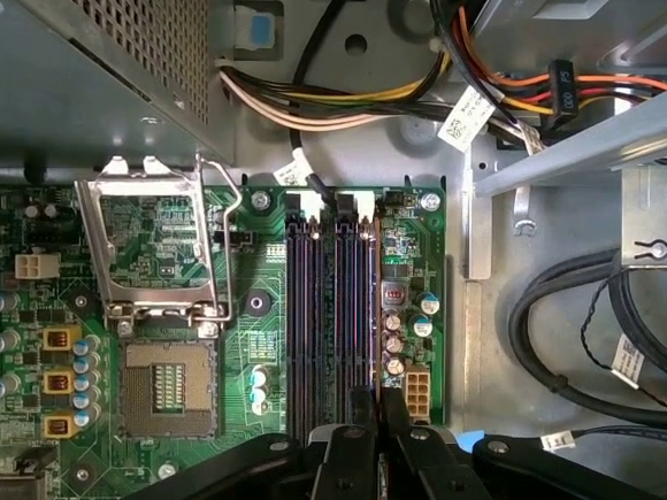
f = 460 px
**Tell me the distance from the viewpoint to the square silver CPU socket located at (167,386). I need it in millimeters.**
Looks like 193 millimeters.

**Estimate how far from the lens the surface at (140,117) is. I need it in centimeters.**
The surface at (140,117) sits about 12.4 centimeters away.

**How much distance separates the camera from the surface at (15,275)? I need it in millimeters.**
That's 192 millimeters.

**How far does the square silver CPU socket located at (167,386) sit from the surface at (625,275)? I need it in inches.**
Looks like 7.6 inches.

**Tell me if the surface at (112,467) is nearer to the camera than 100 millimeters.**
no

